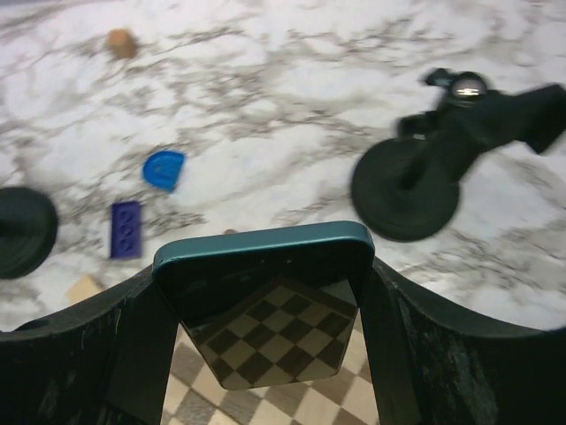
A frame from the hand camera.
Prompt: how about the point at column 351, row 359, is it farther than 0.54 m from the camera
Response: Nope.

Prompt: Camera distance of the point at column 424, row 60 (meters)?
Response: 0.405

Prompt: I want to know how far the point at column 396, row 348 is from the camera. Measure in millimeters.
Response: 91

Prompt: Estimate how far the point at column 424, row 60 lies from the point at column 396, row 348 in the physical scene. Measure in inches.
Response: 15.9

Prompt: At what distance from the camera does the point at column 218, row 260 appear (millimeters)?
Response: 104

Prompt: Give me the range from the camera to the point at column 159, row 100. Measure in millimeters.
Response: 433

